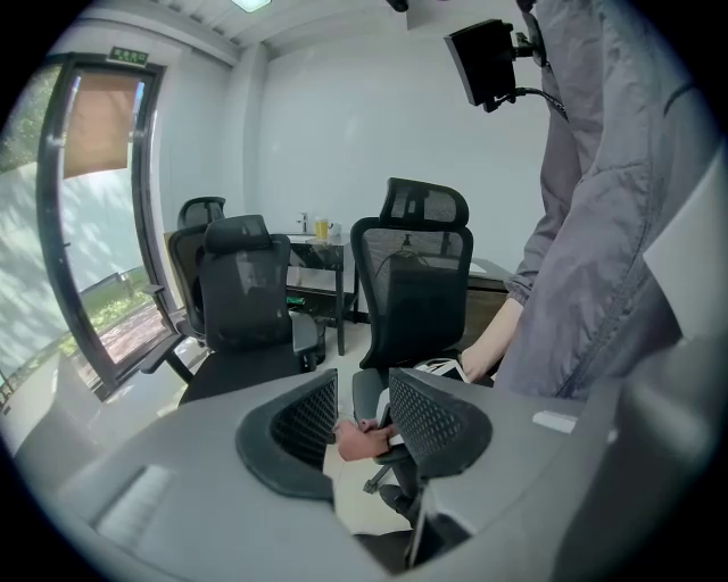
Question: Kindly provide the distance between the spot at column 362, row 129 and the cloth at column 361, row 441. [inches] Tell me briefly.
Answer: 69.9 inches

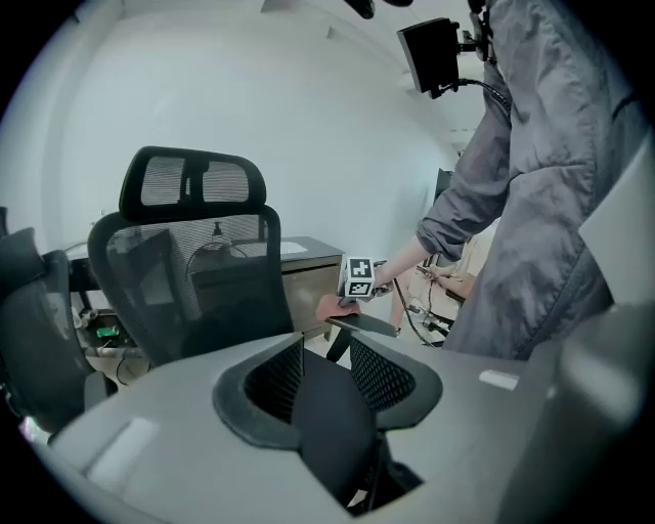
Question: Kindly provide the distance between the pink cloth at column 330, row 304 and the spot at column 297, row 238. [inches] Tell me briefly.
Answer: 30.7 inches

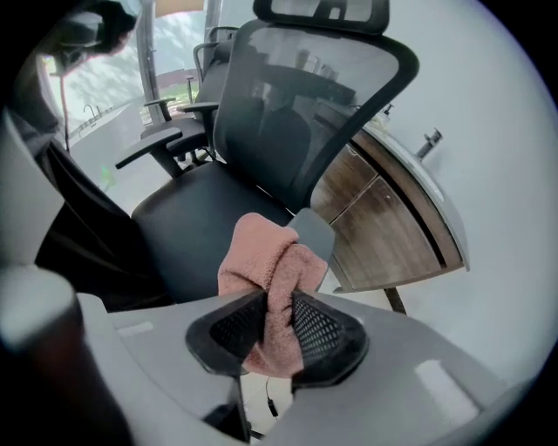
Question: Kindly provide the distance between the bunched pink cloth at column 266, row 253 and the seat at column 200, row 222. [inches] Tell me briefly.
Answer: 14.8 inches

